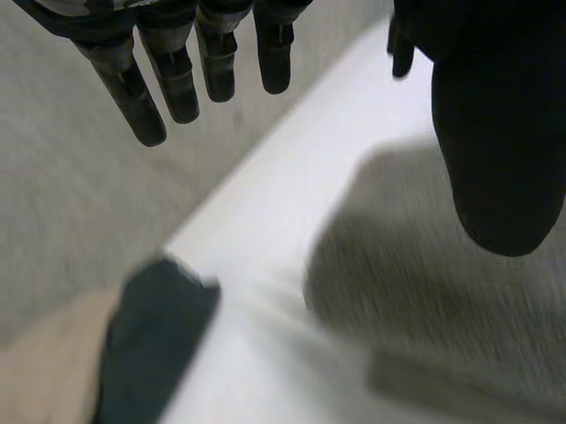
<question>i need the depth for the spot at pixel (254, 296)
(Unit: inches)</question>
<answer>Approximately 13.6 inches</answer>
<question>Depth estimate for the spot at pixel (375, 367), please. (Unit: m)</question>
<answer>Approximately 0.216 metres</answer>
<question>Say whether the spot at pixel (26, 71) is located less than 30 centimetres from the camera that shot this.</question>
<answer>No</answer>
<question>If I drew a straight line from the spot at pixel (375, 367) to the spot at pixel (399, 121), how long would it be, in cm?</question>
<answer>Approximately 30.2 centimetres</answer>
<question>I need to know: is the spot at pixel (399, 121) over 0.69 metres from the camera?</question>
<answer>No</answer>
